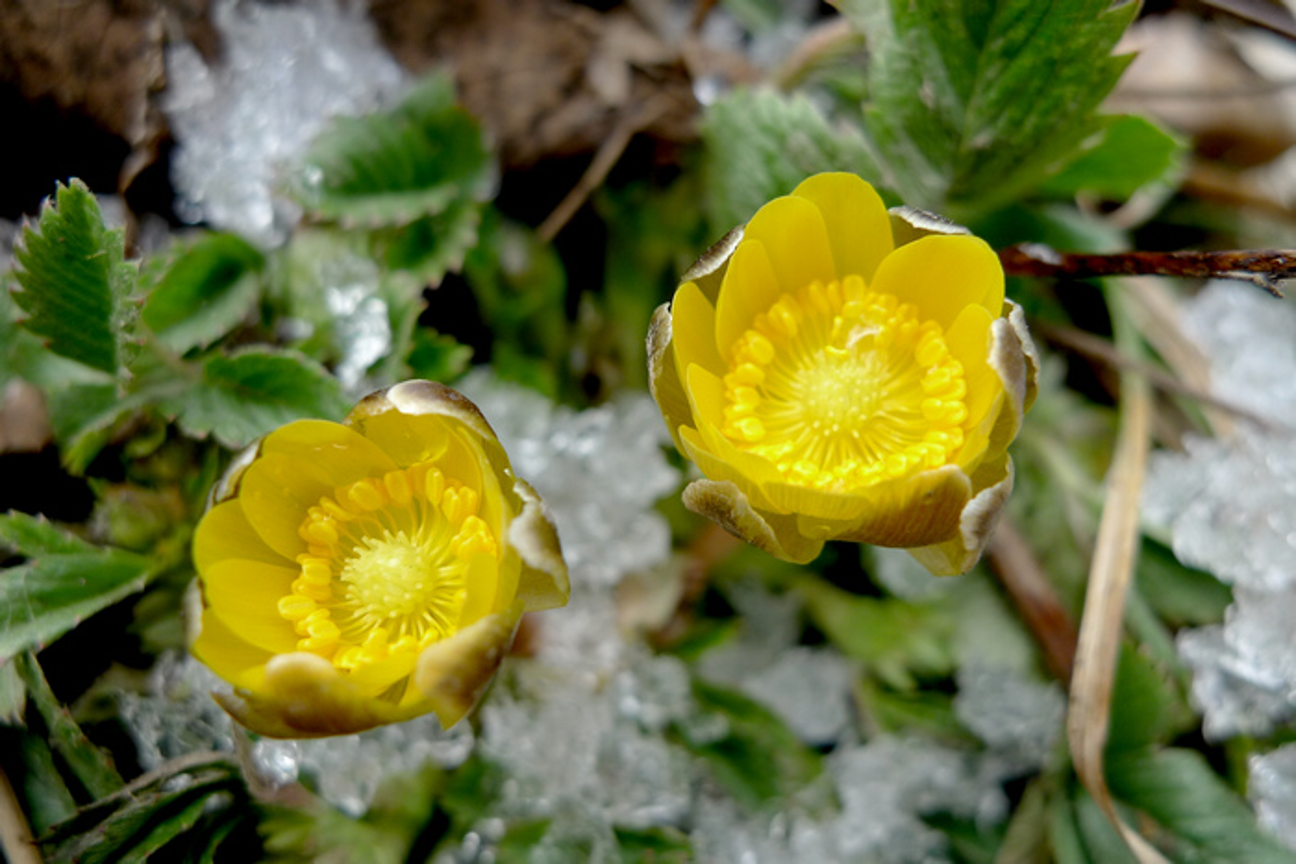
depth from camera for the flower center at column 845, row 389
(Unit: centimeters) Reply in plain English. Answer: It's about 11.8 cm away.
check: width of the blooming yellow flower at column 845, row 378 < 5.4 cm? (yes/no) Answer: Yes
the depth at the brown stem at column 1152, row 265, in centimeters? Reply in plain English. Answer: Depth: 11.5 cm.
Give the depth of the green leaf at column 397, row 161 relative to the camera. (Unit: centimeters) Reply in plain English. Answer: Approximately 14.2 cm.
